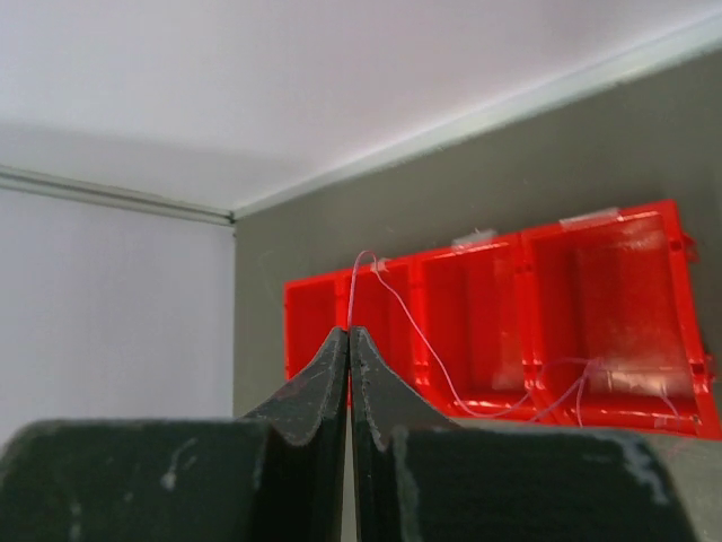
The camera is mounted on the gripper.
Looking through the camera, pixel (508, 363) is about 48 cm away.
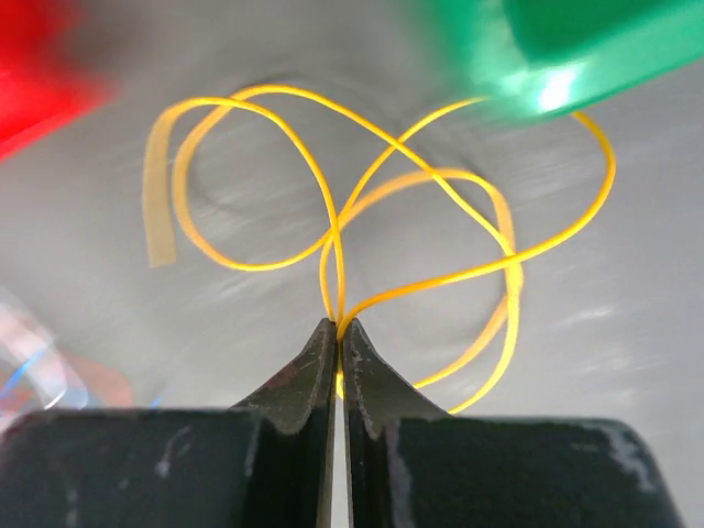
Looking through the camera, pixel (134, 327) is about 22 cm away.
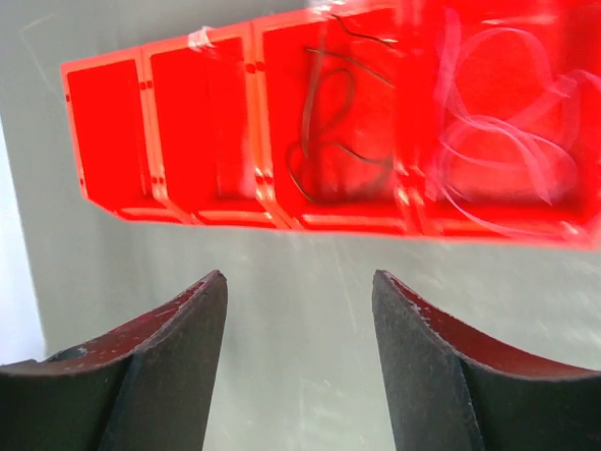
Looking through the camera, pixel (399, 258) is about 38 cm away.
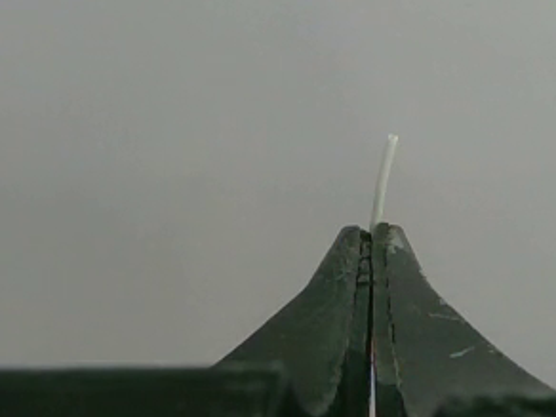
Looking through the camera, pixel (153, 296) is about 51 cm away.
